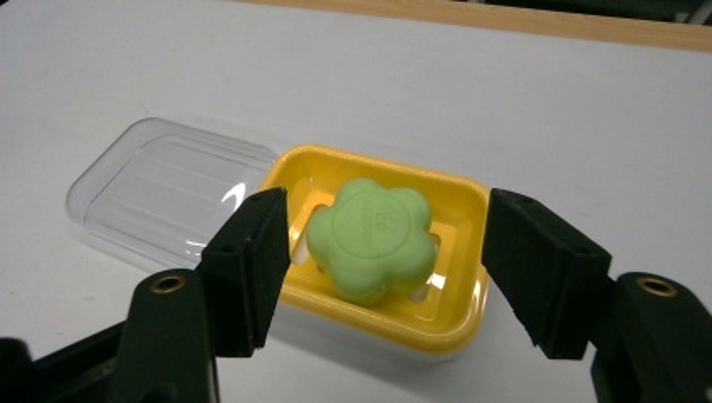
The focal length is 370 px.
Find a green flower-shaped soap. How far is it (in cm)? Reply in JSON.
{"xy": [370, 242], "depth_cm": 17.0}
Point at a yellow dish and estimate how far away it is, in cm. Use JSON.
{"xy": [309, 180], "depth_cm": 23.2}
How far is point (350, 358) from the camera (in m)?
0.186
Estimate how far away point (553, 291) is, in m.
0.073
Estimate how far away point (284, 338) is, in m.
0.195
